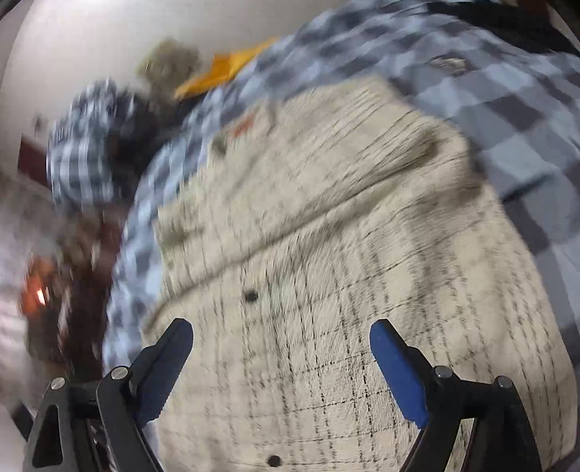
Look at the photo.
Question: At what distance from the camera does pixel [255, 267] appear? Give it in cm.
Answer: That's 27.2 cm.

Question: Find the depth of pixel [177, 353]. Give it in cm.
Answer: I'd estimate 8.7 cm.

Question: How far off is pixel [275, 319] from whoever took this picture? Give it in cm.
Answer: About 23.2 cm.

